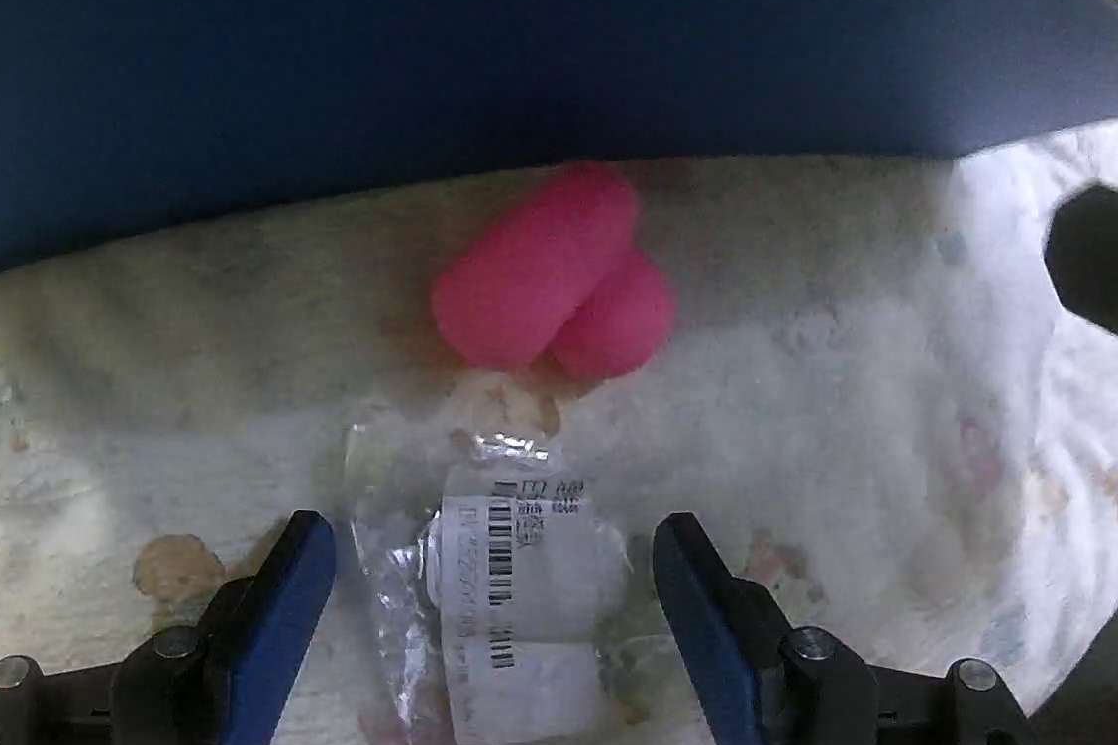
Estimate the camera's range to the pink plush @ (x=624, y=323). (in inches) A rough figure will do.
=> 5 in
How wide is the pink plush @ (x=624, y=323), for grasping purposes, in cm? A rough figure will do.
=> 3 cm
